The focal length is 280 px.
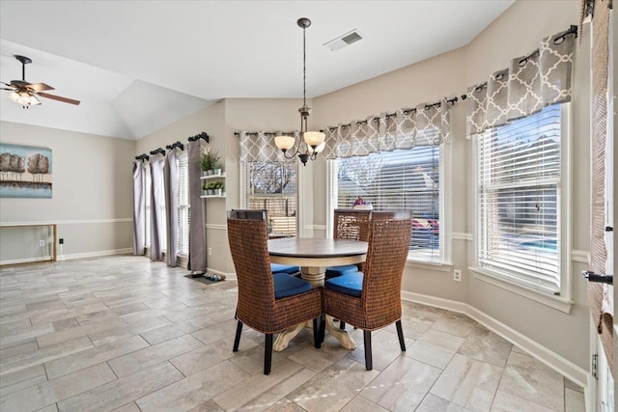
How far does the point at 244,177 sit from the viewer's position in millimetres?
4445

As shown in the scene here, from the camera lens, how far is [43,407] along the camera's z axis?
5.35 ft

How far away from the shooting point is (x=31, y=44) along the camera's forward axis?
2959 millimetres

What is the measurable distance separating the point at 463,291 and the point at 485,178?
1197 millimetres

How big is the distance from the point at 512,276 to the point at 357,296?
1377 mm

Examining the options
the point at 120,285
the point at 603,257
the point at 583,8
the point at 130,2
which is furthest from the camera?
the point at 120,285

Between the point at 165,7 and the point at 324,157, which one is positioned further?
the point at 324,157

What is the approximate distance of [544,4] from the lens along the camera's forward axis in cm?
208

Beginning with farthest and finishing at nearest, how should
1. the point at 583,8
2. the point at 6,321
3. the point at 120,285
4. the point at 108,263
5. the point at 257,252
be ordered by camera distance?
the point at 108,263 > the point at 120,285 > the point at 6,321 > the point at 257,252 > the point at 583,8

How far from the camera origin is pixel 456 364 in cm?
203

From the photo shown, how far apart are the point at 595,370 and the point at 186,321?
307 centimetres

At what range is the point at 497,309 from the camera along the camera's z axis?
8.25ft

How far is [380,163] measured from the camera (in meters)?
3.63

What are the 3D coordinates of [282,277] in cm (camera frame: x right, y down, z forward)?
(-22, 59, 236)

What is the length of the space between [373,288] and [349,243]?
2.40ft

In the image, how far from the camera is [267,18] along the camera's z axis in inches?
100

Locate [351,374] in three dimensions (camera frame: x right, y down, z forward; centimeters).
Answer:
(29, 114, 192)

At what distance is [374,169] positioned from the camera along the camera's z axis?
3686mm

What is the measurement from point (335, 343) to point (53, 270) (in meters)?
5.47

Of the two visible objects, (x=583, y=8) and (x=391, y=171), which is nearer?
(x=583, y=8)

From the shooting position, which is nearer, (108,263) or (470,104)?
(470,104)

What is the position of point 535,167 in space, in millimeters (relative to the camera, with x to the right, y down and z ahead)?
(1737, -296, 2180)

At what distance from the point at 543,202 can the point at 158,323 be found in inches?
138
